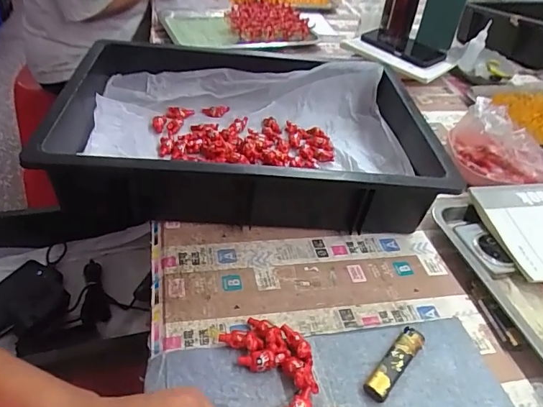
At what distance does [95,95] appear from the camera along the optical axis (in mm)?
599

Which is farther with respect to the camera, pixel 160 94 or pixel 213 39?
pixel 213 39

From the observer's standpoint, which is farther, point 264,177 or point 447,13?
point 447,13

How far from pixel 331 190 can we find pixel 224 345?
0.19 meters

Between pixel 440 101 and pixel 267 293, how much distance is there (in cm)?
56.6

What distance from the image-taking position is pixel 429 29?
36.52 inches

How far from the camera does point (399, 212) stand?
19.05 inches

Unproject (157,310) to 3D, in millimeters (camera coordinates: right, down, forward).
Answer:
(-109, 103, 406)

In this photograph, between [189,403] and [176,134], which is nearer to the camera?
[189,403]

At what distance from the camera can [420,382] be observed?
37.5 cm

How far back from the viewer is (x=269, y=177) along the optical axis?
1.428 feet

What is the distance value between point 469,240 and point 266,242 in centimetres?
23.9

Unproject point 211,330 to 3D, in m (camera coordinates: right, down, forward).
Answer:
(-0.055, 0.117, 0.392)

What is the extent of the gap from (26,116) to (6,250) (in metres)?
0.78

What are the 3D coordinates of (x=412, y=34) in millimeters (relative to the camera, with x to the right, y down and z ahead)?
(327, -393, 1015)

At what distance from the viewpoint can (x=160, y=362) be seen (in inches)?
14.32

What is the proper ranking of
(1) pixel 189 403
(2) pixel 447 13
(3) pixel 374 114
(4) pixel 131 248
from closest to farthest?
1. (1) pixel 189 403
2. (3) pixel 374 114
3. (4) pixel 131 248
4. (2) pixel 447 13

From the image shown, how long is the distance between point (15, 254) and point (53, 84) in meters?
0.67

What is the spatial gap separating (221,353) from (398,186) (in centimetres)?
23.9

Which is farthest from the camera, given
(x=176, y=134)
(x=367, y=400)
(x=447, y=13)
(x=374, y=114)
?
(x=447, y=13)

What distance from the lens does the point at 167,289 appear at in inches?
16.63

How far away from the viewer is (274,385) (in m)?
0.36

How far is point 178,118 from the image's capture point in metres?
0.66
